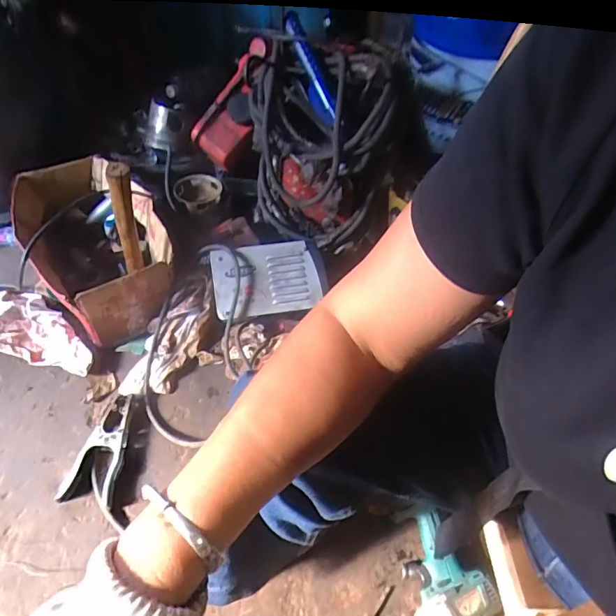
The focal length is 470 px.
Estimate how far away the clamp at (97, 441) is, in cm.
81.4
